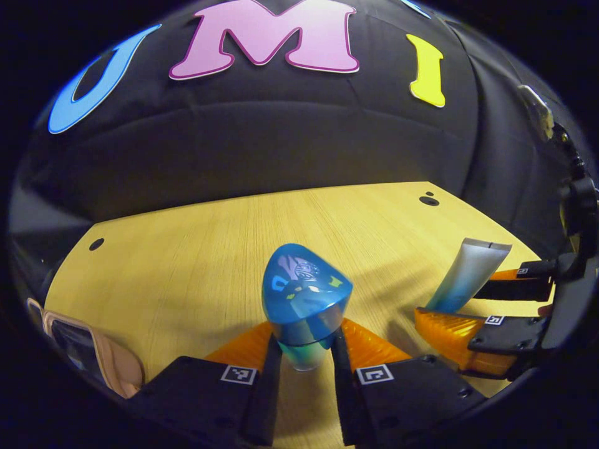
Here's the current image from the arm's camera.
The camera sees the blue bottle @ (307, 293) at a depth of 0.080 metres.
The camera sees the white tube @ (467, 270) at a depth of 0.109 metres.
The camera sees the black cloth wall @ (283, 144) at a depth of 0.389 metres.
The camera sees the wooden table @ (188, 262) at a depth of 0.290 metres.
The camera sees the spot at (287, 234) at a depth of 0.346 metres.
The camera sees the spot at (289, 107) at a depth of 0.330 metres.
